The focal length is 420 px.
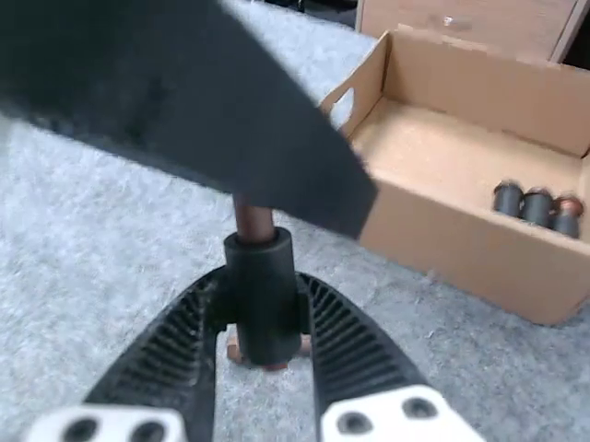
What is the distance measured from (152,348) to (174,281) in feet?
0.597

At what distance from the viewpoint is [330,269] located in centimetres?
26.9

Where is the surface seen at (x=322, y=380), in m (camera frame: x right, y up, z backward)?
(0.007, -0.035, -0.089)

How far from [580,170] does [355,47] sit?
0.268m

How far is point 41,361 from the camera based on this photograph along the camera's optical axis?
0.778 ft

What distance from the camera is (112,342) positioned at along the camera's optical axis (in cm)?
24.5

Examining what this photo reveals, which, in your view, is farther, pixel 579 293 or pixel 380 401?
pixel 579 293

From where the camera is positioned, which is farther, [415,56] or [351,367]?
[415,56]

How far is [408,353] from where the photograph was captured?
9.06 inches

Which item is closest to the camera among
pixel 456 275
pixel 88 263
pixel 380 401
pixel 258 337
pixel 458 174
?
pixel 380 401

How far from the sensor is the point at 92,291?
0.880ft

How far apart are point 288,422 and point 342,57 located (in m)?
0.384

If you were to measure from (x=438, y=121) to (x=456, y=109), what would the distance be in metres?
0.018

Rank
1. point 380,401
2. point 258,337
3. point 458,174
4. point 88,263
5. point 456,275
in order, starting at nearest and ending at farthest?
point 380,401 < point 258,337 < point 456,275 < point 88,263 < point 458,174

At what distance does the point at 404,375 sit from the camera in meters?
0.087

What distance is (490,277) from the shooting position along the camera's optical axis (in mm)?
235

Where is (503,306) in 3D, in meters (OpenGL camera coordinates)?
(0.125, -0.053, -0.244)

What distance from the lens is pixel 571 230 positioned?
0.270 m

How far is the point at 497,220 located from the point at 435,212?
0.030 meters

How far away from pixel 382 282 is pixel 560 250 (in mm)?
97

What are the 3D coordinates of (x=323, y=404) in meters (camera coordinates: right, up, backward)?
(0.007, -0.037, -0.082)

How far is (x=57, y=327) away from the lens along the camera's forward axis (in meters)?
0.251

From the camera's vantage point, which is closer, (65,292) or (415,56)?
(65,292)
